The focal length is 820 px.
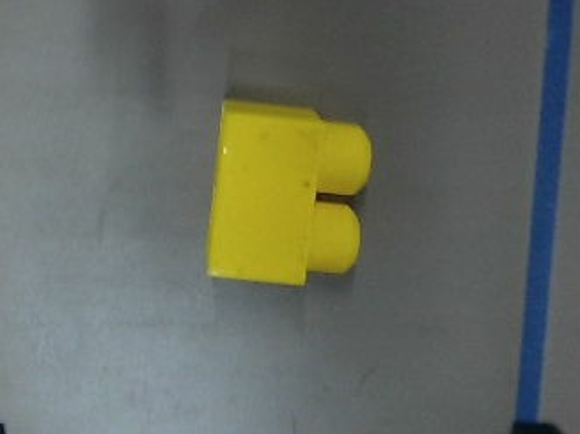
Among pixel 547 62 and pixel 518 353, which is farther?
pixel 518 353

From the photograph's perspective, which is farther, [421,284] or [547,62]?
[421,284]

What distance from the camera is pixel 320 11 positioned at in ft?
1.06

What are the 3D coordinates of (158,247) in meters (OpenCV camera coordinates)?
(-0.055, 0.013, 0.345)

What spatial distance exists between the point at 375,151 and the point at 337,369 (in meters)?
0.10

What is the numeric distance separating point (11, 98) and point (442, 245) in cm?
18.8

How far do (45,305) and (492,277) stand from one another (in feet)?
0.62

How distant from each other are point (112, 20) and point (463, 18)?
5.47 inches

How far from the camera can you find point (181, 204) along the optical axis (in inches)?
13.42

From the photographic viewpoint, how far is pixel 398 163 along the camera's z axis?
0.34 metres

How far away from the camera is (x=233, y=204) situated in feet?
1.01

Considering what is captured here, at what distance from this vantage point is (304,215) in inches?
12.29

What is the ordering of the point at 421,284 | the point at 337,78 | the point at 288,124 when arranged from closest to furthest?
1. the point at 288,124
2. the point at 337,78
3. the point at 421,284

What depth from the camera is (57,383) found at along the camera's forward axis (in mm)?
359

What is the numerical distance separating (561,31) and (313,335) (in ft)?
0.53

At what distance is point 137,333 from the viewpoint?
35.5cm

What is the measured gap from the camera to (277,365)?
1.196ft

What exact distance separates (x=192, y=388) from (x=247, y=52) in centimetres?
14.8

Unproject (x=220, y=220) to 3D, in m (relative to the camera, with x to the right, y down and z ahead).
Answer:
(-0.026, 0.001, 0.311)

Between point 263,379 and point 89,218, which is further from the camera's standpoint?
point 263,379

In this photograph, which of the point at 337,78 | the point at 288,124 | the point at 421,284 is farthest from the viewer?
the point at 421,284

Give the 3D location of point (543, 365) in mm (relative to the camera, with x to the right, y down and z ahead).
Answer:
(108, 63, 375)

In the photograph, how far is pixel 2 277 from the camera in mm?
343
